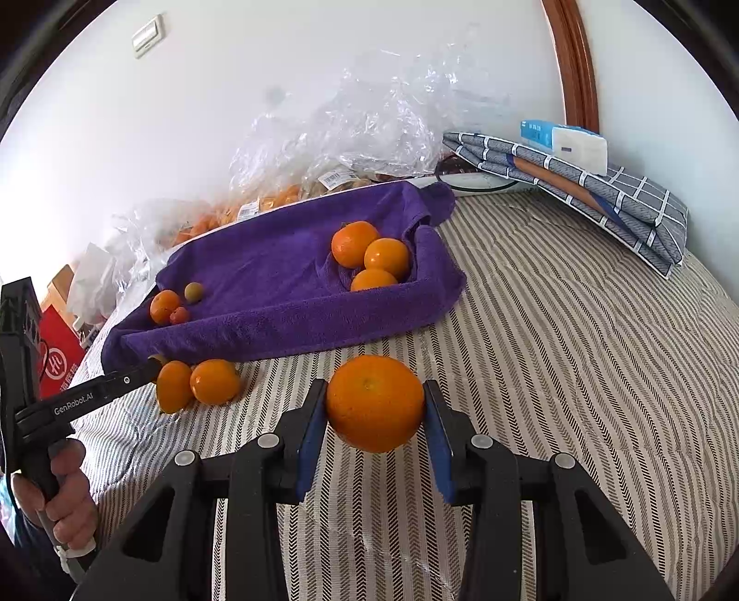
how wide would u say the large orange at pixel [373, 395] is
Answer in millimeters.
~37 millimeters.

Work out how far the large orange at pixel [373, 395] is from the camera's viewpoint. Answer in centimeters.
~10 centimeters.

